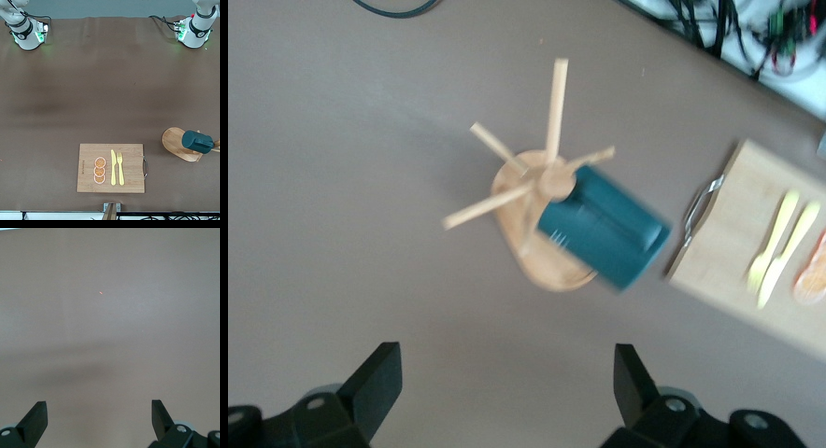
* **the cup near x=602, y=239 vs the surface at x=685, y=331 closest:** The cup near x=602, y=239.
* **depth reading for the surface at x=763, y=313:** 0.586 m.
* **viewer distance to the surface at x=358, y=257:** 0.532 m.
* **the surface at x=781, y=228 depth from viewpoint:** 0.559 m.
* **camera range to the surface at x=540, y=375:** 0.584 m.
